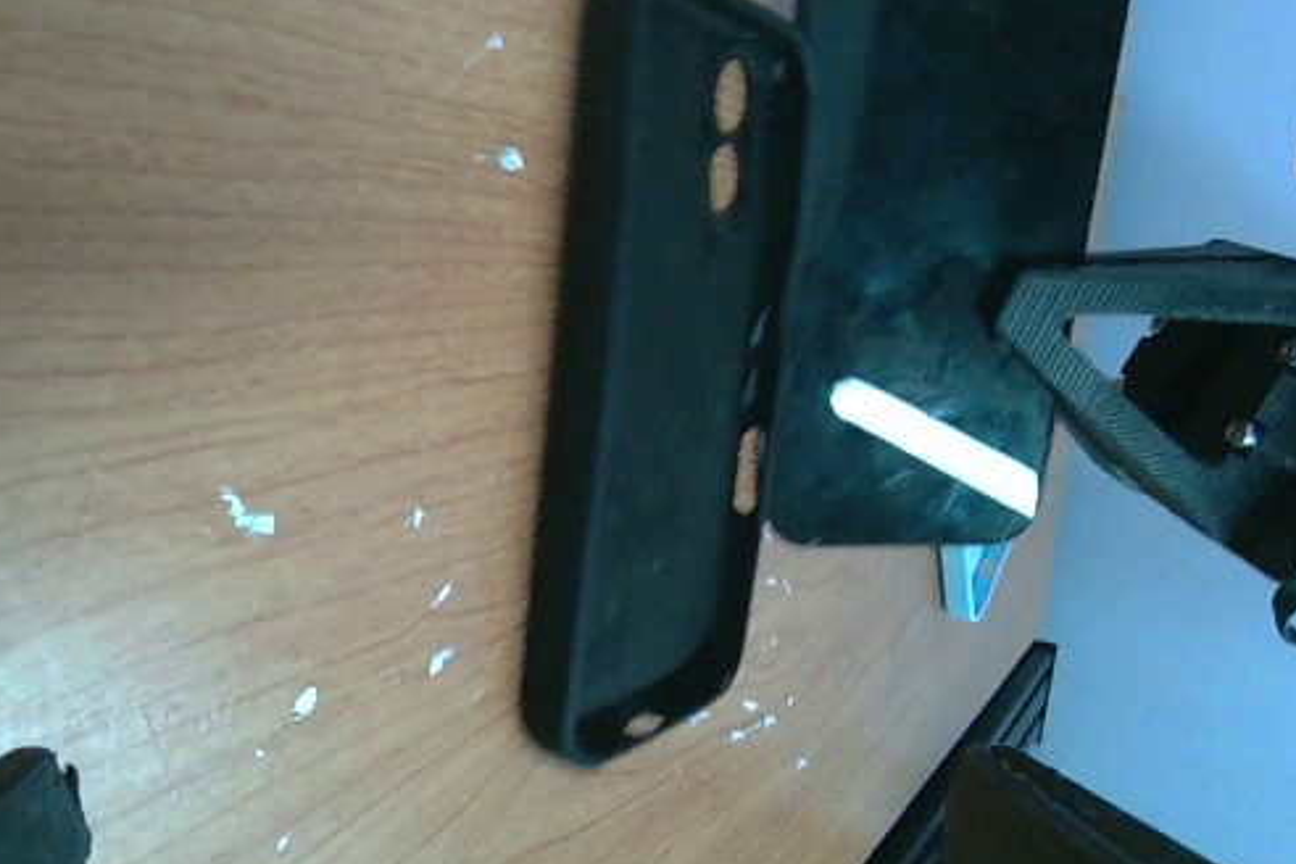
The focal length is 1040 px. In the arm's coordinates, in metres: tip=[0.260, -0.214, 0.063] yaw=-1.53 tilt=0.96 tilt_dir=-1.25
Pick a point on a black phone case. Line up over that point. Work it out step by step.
Black phone case: pixel (673, 280)
Going straight down, the gripper lands at: (152, 662)
Offset right in the image ~ 0.119 m
Offset up in the image ~ 0.041 m
Image right, in the arm's axes = (cos(yaw), sin(yaw)) = (cos(-1.53), sin(-1.53)) = (0.041, -0.999)
Image up, in the arm's axes = (-sin(yaw), cos(yaw)) = (0.999, 0.041)
Move = offset right * image right + offset up * image up = 0.119 * (0.041, -0.999) + 0.041 * (0.999, 0.041) = (0.046, -0.117) m
Target = tip + move = (0.260, -0.214) + (0.046, -0.117) = (0.306, -0.331) m
Length of the move = sqrt(0.046**2 + (-0.117)**2) = 0.126 m
Lined up before the move (within 0.02 m)? 0.126 >= 0.02, so no
